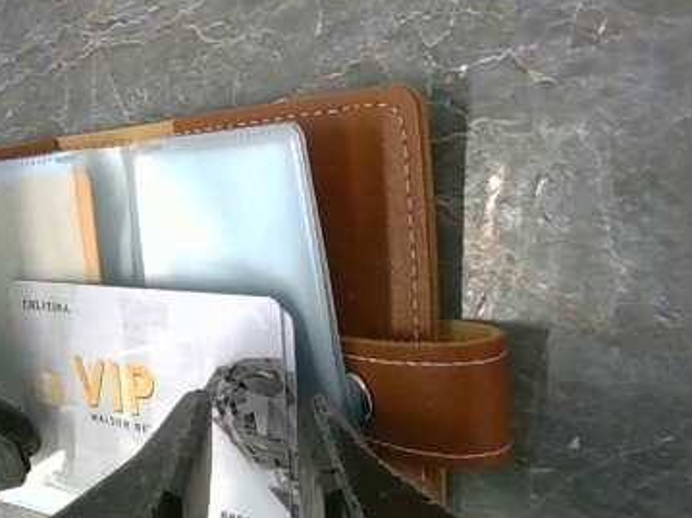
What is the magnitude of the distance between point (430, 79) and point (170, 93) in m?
0.06

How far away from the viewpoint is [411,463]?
0.13 meters

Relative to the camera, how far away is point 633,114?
0.12 m

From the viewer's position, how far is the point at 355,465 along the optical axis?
0.341 ft

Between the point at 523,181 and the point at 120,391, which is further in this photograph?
the point at 120,391

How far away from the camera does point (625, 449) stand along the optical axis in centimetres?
12.6

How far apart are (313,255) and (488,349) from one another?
0.115 feet

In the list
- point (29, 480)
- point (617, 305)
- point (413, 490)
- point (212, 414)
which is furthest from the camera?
point (29, 480)

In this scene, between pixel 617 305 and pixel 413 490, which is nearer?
pixel 413 490

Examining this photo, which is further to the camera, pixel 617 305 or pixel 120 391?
pixel 120 391

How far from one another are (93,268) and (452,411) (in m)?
0.09

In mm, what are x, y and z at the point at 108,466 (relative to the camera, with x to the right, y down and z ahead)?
(-57, 50, 174)

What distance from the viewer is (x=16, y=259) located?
0.607 feet

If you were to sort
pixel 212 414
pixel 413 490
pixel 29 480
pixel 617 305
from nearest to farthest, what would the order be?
pixel 413 490
pixel 617 305
pixel 212 414
pixel 29 480

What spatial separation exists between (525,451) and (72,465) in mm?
113

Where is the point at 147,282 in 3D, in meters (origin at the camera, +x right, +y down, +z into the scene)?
(-0.043, 0.005, 0.162)

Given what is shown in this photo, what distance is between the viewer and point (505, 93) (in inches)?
5.24

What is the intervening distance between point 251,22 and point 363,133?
0.04m

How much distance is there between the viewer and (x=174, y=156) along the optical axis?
153mm

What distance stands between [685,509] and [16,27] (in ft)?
0.63

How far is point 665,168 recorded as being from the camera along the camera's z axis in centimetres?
12.1

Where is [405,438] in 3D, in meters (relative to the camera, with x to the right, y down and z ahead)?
(0.010, 0.032, 0.132)

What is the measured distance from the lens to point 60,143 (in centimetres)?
19.1
